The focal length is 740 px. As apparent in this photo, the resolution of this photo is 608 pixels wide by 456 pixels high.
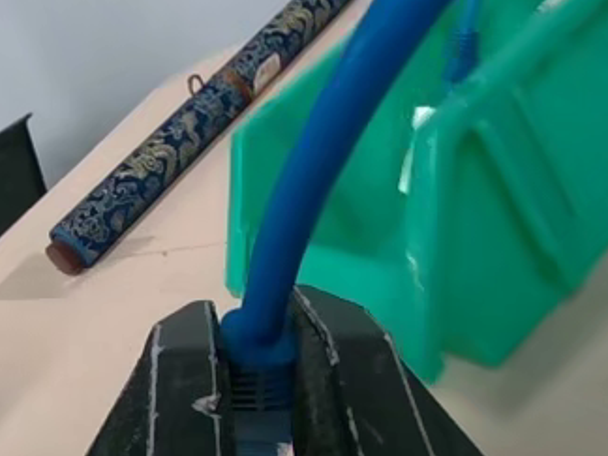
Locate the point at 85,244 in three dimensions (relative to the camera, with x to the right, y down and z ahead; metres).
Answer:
(-0.150, 0.012, 0.490)

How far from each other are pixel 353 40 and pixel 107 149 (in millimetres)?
715

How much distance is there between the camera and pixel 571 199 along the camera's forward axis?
8.55 inches

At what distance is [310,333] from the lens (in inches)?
3.21

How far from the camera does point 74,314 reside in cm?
44.5

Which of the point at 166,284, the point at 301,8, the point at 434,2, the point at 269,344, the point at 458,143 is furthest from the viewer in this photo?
the point at 301,8

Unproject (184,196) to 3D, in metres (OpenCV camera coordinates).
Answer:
(-0.084, -0.022, 0.511)

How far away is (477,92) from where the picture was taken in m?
0.20

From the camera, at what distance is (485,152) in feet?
0.66

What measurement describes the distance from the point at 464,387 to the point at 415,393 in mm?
151

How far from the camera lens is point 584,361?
8.01 inches

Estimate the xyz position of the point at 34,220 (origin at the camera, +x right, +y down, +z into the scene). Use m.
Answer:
(-0.268, -0.007, 0.702)

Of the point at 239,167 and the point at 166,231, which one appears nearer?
the point at 239,167

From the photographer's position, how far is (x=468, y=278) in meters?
0.21

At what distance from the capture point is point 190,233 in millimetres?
446

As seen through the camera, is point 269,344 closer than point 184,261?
Yes

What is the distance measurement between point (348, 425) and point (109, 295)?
39.2 centimetres

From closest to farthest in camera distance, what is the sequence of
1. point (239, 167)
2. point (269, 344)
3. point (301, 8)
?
point (269, 344), point (239, 167), point (301, 8)

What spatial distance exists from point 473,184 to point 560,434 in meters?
0.07

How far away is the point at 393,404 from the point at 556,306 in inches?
6.54

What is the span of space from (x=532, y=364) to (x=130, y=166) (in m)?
0.38

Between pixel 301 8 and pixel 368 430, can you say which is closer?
pixel 368 430

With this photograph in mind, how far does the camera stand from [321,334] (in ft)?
0.26
